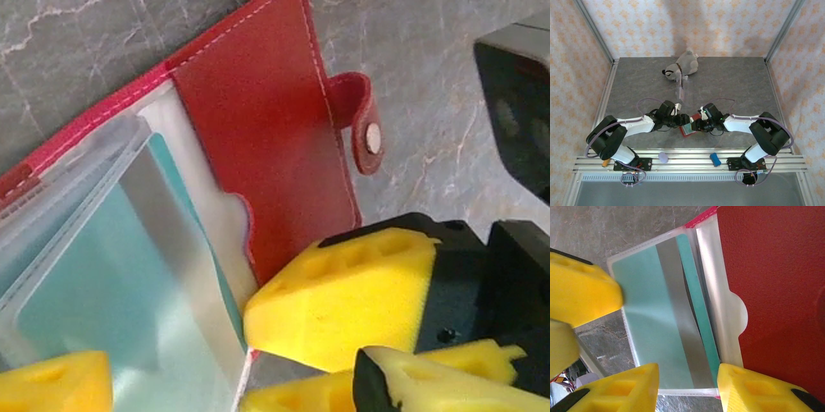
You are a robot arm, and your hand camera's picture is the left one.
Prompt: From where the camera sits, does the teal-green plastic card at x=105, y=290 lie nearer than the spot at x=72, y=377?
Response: no

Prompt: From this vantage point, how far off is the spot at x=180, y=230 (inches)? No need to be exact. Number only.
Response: 5

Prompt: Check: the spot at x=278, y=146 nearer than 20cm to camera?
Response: yes

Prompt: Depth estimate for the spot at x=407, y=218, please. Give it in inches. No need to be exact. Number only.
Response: 7

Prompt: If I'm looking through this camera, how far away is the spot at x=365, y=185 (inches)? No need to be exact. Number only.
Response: 9

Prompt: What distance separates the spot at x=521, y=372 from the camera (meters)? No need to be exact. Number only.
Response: 0.11

